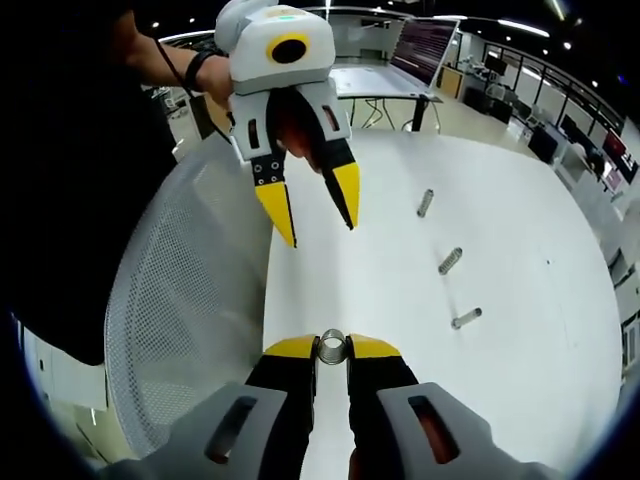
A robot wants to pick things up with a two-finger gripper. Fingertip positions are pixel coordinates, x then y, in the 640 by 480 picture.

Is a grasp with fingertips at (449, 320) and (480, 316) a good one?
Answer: Yes

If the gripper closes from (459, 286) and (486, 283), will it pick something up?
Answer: No

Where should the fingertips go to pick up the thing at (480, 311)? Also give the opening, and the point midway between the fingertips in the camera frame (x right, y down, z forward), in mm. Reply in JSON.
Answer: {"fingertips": [[464, 304], [466, 335]], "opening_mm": 42, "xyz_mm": [175, 96, 217]}

